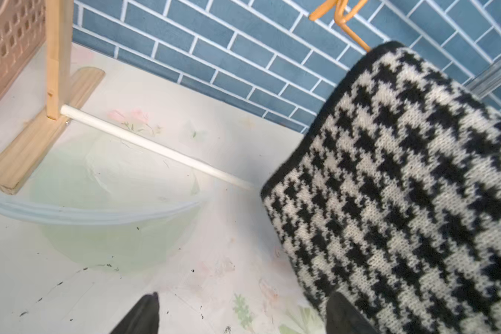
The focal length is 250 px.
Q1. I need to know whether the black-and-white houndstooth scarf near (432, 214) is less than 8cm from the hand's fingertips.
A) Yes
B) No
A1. B) No

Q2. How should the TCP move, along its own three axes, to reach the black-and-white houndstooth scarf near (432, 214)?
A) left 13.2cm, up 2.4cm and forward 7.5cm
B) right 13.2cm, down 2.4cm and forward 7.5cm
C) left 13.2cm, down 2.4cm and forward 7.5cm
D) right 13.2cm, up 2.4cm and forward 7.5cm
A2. B) right 13.2cm, down 2.4cm and forward 7.5cm

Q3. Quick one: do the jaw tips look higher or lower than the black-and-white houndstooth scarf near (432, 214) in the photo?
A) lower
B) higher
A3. A) lower

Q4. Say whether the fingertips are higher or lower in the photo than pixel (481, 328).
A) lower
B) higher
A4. B) higher

